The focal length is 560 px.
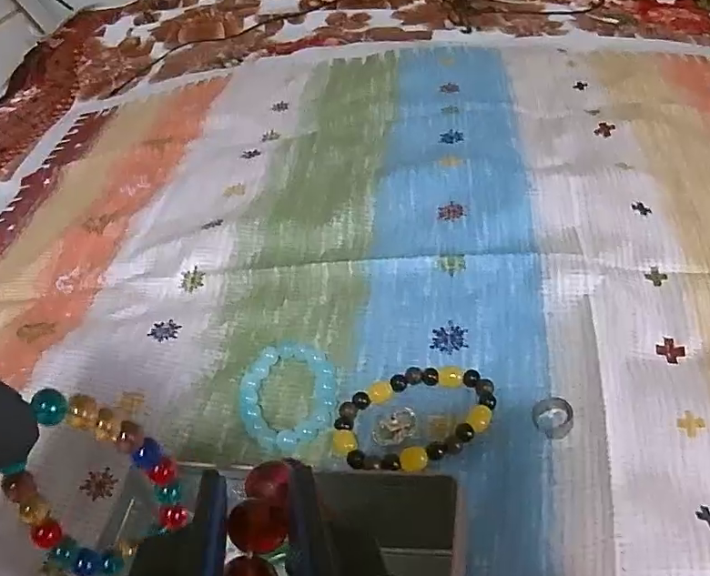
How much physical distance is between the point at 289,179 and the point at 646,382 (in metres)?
0.331

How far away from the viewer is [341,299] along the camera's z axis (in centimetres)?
36.6

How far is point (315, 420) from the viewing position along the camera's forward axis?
0.987ft

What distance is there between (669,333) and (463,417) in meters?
0.142

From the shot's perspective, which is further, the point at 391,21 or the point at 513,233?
the point at 391,21

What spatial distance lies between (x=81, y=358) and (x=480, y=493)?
0.284 meters

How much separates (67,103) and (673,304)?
89.9 cm

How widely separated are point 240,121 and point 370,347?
36.6 cm

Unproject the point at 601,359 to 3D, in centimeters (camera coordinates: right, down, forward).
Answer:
(14.1, 3.7, 29.4)

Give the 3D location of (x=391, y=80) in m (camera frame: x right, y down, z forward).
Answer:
(0.047, -0.233, 0.600)

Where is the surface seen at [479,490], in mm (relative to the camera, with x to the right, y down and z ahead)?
(63, 96, 254)

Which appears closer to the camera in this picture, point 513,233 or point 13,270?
point 513,233

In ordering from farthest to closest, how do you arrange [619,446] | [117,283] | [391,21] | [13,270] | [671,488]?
[391,21] → [13,270] → [117,283] → [619,446] → [671,488]

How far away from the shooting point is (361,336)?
1.118ft

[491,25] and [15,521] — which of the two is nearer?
[15,521]

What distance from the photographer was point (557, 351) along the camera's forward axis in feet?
1.004

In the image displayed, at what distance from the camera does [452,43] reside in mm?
655

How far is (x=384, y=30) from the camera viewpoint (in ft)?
2.373

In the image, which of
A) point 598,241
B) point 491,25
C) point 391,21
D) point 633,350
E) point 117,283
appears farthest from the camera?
point 391,21

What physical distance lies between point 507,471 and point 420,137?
32.6cm

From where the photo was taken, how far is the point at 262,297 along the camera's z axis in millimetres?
382

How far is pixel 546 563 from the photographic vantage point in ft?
0.708

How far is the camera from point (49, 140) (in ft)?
2.377
